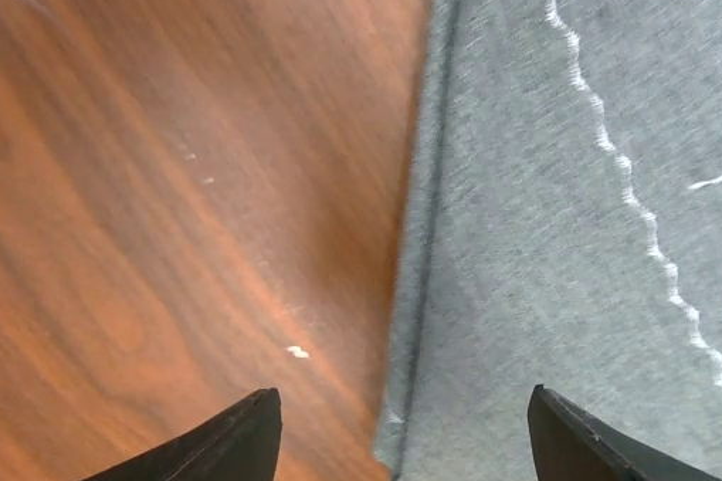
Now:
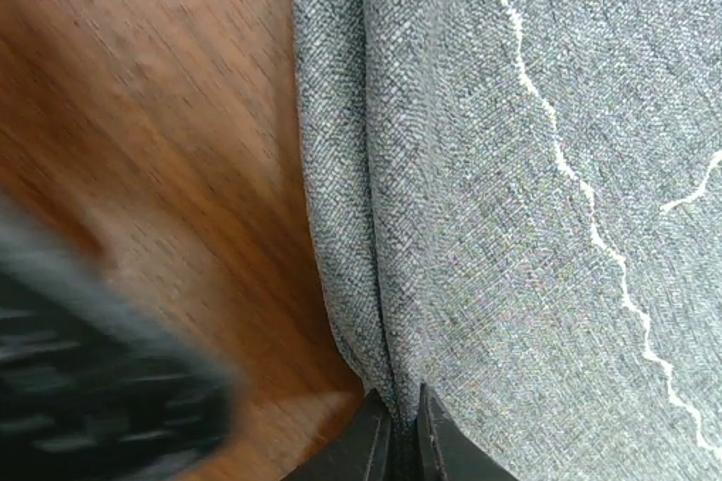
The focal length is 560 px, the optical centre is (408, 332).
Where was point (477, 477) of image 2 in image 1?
on the gripper
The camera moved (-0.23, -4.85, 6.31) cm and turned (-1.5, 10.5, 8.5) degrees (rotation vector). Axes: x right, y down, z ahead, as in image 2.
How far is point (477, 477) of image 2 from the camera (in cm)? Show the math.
In image 1: it moves with the camera, so can't triangulate
Estimated depth ≈ 8.7 cm
